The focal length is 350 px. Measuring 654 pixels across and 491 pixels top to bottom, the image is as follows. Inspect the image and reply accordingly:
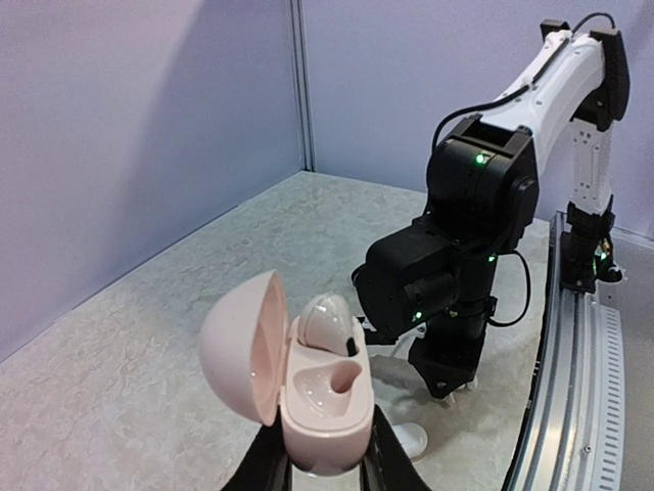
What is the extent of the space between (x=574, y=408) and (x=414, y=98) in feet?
2.44

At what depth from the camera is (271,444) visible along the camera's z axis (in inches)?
2.77

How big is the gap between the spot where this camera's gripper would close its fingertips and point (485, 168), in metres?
0.20

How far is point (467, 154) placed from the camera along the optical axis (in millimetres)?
234

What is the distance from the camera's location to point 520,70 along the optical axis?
0.62 metres

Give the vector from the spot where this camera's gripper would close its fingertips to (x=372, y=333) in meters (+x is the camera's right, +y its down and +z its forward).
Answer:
(0.051, 0.047, 0.266)

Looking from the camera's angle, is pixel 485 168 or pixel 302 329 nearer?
pixel 302 329

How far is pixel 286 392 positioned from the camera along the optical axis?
72 millimetres

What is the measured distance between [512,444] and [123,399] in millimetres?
474

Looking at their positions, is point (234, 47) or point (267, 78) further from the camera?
point (267, 78)

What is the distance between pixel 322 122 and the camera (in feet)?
3.25

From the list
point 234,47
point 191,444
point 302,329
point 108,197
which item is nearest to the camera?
point 302,329

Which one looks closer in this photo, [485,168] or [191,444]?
[485,168]

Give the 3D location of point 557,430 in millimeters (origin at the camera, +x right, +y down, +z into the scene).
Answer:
(265, 215, 293)

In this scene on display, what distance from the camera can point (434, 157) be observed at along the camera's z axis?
257 millimetres

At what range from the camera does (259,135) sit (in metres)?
0.88

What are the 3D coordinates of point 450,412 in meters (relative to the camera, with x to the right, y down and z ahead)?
(0.142, 0.194, 0.343)

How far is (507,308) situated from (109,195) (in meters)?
0.72

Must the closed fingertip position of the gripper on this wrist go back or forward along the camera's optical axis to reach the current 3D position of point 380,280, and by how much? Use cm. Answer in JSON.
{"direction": "forward", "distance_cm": 14.7}

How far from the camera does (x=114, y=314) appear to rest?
20.30 inches

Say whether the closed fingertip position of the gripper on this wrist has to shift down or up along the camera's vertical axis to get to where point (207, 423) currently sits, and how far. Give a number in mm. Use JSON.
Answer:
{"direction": "down", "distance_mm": 160}

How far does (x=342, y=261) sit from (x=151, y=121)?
0.47 metres

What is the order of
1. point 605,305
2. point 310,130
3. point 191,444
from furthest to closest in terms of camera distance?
point 310,130 → point 605,305 → point 191,444

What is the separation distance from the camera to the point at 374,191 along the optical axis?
0.86 m

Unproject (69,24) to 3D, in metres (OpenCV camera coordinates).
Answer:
(-0.435, -0.369, 0.404)

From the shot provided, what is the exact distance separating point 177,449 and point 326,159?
0.89m

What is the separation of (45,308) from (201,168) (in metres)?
0.45
